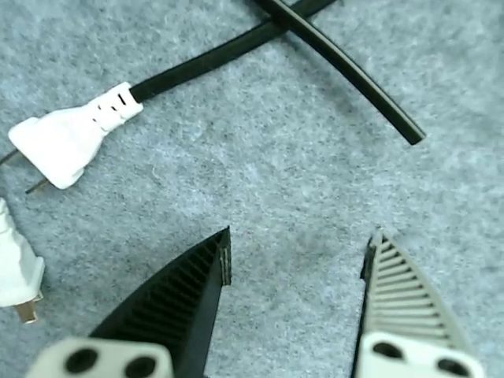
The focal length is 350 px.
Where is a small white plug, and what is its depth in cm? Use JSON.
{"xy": [60, 142], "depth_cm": 10.8}
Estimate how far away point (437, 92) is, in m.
0.11
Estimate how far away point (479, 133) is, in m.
0.12
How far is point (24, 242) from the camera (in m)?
0.14
